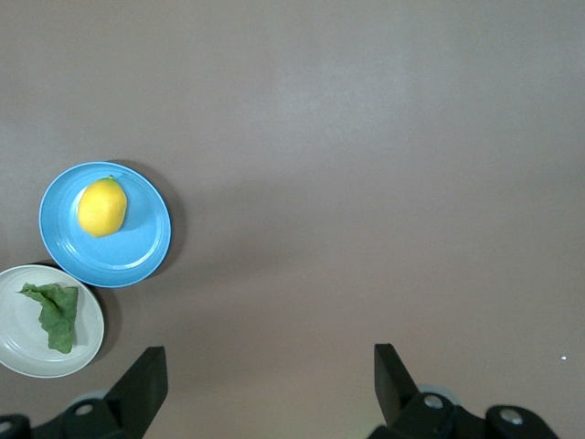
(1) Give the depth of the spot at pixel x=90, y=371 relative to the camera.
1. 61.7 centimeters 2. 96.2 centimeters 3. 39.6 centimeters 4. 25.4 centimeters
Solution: 1. 61.7 centimeters
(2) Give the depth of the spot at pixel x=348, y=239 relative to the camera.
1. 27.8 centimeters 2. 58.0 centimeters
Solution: 2. 58.0 centimeters
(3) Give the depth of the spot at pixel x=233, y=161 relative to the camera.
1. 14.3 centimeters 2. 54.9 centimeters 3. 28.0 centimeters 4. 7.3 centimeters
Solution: 2. 54.9 centimeters
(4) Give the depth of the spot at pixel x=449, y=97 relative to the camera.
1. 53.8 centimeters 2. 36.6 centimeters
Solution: 1. 53.8 centimeters
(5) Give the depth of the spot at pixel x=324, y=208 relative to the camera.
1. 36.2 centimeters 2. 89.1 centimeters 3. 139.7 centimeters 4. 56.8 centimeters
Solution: 4. 56.8 centimeters
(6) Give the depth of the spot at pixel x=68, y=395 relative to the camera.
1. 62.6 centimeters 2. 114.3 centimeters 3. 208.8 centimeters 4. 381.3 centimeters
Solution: 1. 62.6 centimeters
